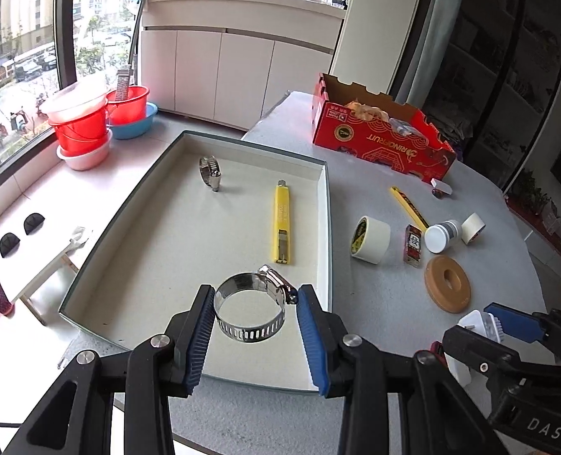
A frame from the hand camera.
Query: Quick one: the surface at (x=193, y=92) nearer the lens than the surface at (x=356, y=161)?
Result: No
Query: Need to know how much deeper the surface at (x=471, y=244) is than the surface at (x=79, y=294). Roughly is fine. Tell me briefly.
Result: Approximately 22cm.
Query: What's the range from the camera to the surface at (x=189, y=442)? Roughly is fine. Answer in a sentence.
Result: The depth is 13cm.
